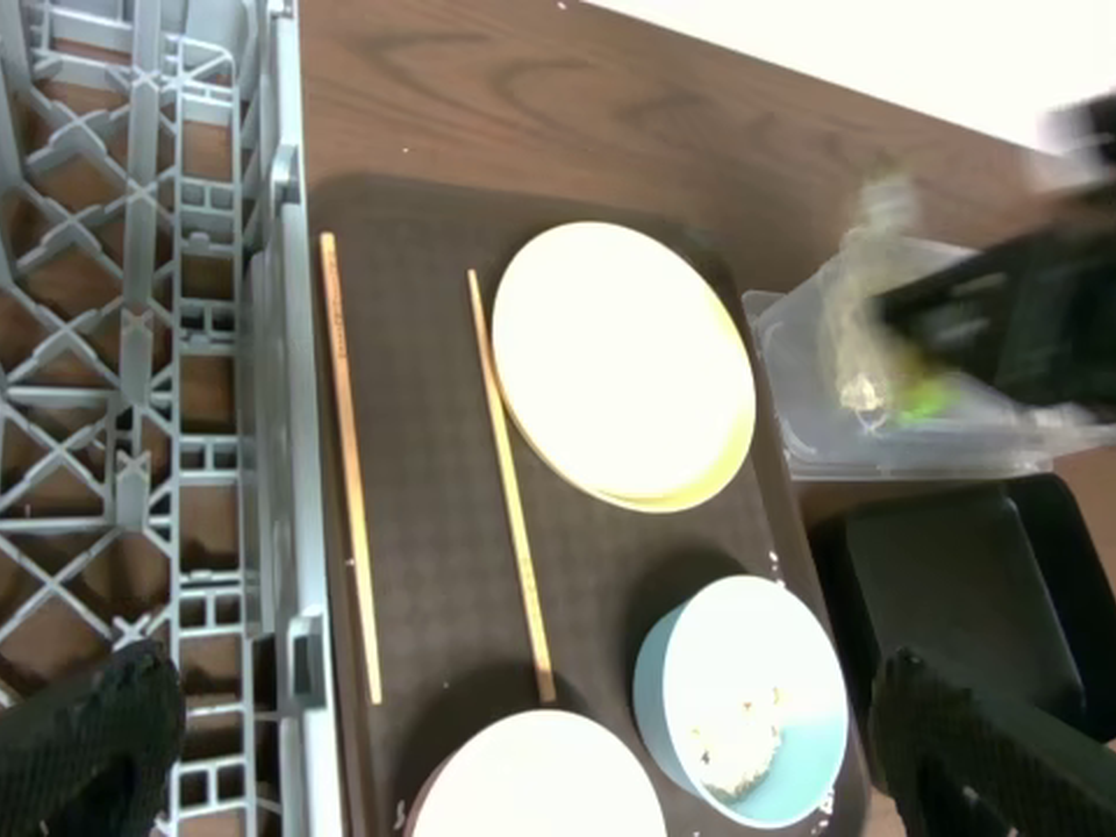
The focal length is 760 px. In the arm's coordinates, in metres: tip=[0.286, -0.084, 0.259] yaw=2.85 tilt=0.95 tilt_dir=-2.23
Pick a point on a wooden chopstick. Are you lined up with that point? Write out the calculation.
Wooden chopstick: at (480, 326)
Where the gripper would land if lowered vertically: (231, 723)
Offset right in the image ≈ 0.105 m
Offset up in the image ≈ 0.214 m
Image right, in the arm's axes = (cos(yaw), sin(yaw)) = (cos(2.85), sin(2.85)) = (-0.958, 0.287)
Image up, in the arm's axes = (-sin(yaw), cos(yaw)) = (-0.287, -0.958)
Move = offset right * image right + offset up * image up = 0.105 * (-0.958, 0.287) + 0.214 * (-0.287, -0.958) = (-0.162, -0.175) m
Goal = tip + move = (0.286, -0.084) + (-0.162, -0.175) = (0.124, -0.259) m
Distance to move = sqrt((-0.162)^2 + (-0.175)^2) = 0.238 m
Lined up (within 0.02 m)? 0.238 >= 0.02, so no
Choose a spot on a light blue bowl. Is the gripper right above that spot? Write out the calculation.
Light blue bowl: at (742, 635)
Where the gripper would land if lowered vertically: (231, 723)
Offset right in the image ≈ 0.261 m
Offset up in the image ≈ 0.050 m
Image right, in the arm's axes = (cos(yaw), sin(yaw)) = (cos(2.85), sin(2.85)) = (-0.958, 0.287)
Image up, in the arm's axes = (-sin(yaw), cos(yaw)) = (-0.287, -0.958)
Move = offset right * image right + offset up * image up = 0.261 * (-0.958, 0.287) + 0.050 * (-0.287, -0.958) = (-0.264, 0.027) m
Goal = tip + move = (0.286, -0.084) + (-0.264, 0.027) = (0.022, -0.057) m
Distance to move = sqrt((-0.264)^2 + 0.027^2) = 0.265 m
Lined up (within 0.02 m)? 0.265 >= 0.02, so no
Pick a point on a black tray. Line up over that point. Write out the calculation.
Black tray: at (624, 561)
Where the gripper would land if lowered vertically: (231, 723)
Offset right in the image ≈ 0.199 m
Offset up in the image ≈ 0.089 m
Image right, in the arm's axes = (cos(yaw), sin(yaw)) = (cos(2.85), sin(2.85)) = (-0.958, 0.287)
Image up, in the arm's axes = (-sin(yaw), cos(yaw)) = (-0.287, -0.958)
Move = offset right * image right + offset up * image up = 0.199 * (-0.958, 0.287) + 0.089 * (-0.287, -0.958) = (-0.216, -0.028) m
Goal = tip + move = (0.286, -0.084) + (-0.216, -0.028) = (0.070, -0.112) m
Distance to move = sqrt((-0.216)^2 + (-0.028)^2) = 0.218 m
Lined up already (within 0.02 m)? 0.218 >= 0.02, so no
